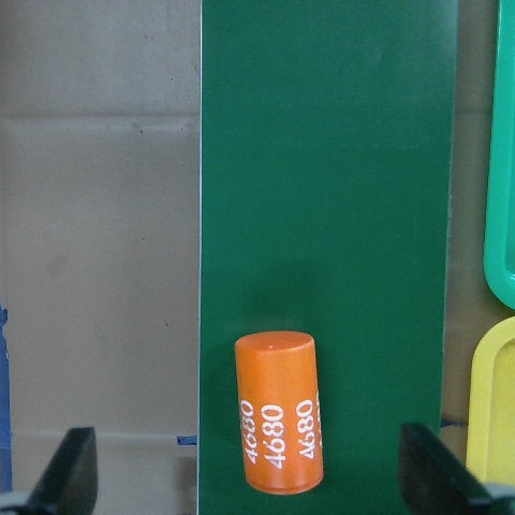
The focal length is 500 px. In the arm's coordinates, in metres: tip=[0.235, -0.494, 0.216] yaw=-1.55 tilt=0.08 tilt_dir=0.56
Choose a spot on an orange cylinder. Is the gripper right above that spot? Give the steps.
Orange cylinder: at (276, 359)
Where the gripper would land: (239, 358)
Error right in the image ~ 0.019 m
Error up in the image ~ 0.001 m
Image right, in the arm's axes = (cos(yaw), sin(yaw)) = (cos(-1.55), sin(-1.55)) = (0.021, -1.000)
Image up, in the arm's axes = (-sin(yaw), cos(yaw)) = (1.000, 0.021)
Move = error right * image right + error up * image up = 0.019 * (0.021, -1.000) + 0.001 * (1.000, 0.021) = (0.001, -0.019) m
Target = tip + move = (0.235, -0.494) + (0.001, -0.019) = (0.236, -0.513) m
Distance to move = sqrt(0.001**2 + (-0.019)**2) = 0.019 m
Lined up (within 0.02 m)? 0.019 < 0.02, so yes
